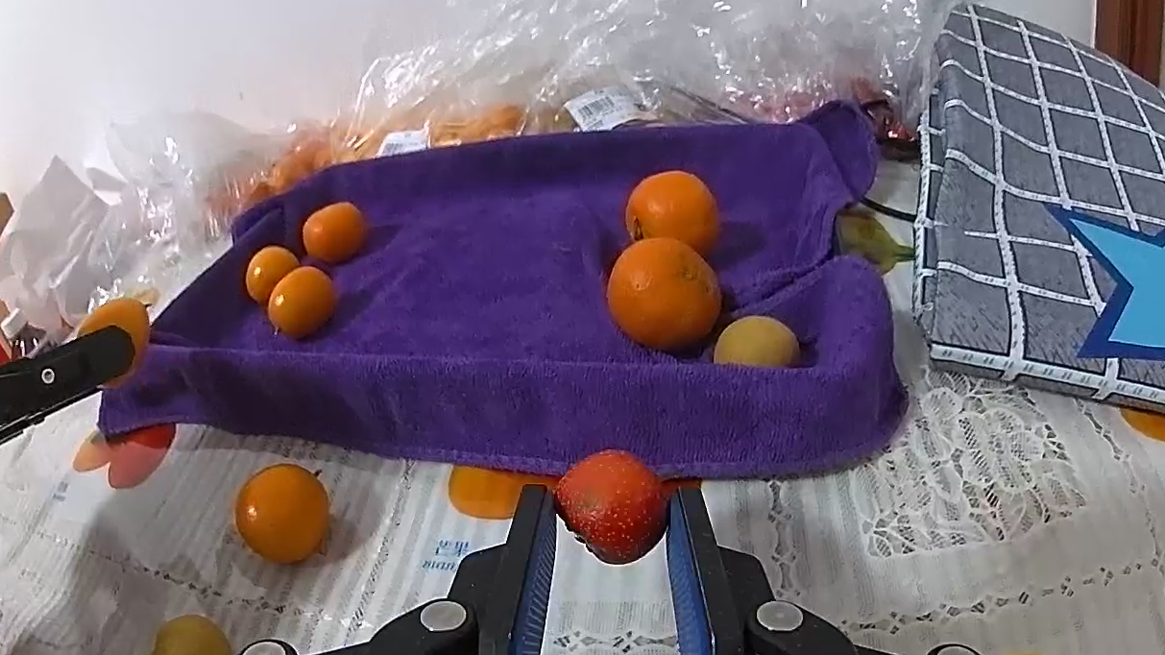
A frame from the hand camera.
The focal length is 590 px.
Sorting items by how far they are from the camera, farthest first, does the small red fruit at (x=612, y=503) come after the small yellow fruit at (x=756, y=338)?
Answer: yes
Would the small red fruit at (x=612, y=503) need a longer hook than the small yellow fruit at (x=756, y=338) to pull it in to the camera?
Answer: no
